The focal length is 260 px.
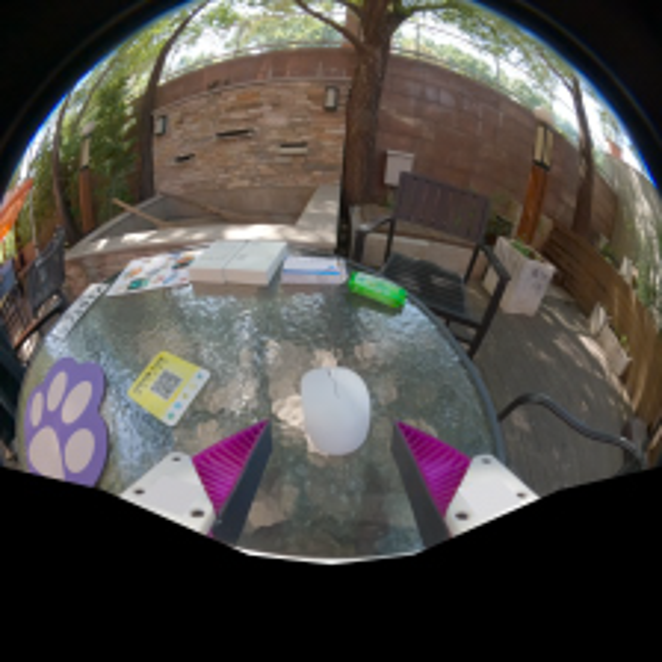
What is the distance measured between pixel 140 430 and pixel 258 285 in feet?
0.938

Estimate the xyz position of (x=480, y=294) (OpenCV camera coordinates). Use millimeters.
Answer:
(1299, -315, 1978)

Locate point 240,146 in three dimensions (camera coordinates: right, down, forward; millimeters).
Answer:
(-1057, -2148, 2304)

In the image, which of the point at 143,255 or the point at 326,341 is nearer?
the point at 326,341

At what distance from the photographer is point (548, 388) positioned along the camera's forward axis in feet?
3.907

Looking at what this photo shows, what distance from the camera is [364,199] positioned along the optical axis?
2735 mm

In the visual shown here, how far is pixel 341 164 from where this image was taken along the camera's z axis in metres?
2.473

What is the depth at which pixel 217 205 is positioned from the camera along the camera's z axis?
109.33 inches

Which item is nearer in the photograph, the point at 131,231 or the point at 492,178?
the point at 131,231

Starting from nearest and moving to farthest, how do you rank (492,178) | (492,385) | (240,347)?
(240,347)
(492,385)
(492,178)

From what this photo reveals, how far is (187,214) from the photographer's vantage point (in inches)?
110.75

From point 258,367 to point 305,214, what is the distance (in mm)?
1545

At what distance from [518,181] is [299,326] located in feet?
12.914

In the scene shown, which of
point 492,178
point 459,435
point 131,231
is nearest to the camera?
point 459,435

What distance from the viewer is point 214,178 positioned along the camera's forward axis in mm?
2559

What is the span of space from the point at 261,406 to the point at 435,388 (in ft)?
0.635

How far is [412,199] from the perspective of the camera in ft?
3.650

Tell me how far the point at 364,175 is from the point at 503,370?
241.7 cm

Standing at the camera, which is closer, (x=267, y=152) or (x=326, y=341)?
(x=326, y=341)

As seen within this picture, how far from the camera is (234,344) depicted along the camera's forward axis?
12.01 inches

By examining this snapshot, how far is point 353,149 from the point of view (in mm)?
2277

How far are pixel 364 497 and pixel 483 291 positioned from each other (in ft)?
7.632

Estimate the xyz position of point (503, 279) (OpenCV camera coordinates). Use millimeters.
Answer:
(609, -180, 752)
